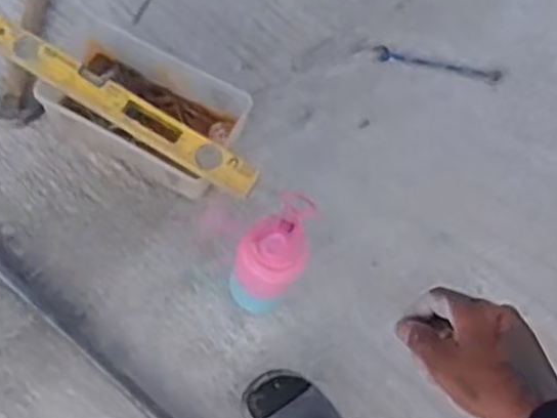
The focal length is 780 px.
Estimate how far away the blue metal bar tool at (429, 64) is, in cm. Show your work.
Opposite edges: (370, 50), (504, 78)
Physical size across the view ≈ 22.0 cm
Size in the image = √((504 − 370)² + (78 − 50)²) = 137 px
Depth = focal length × physical size / size in the image = 780 × 22.0 / 137 = 125.3 cm
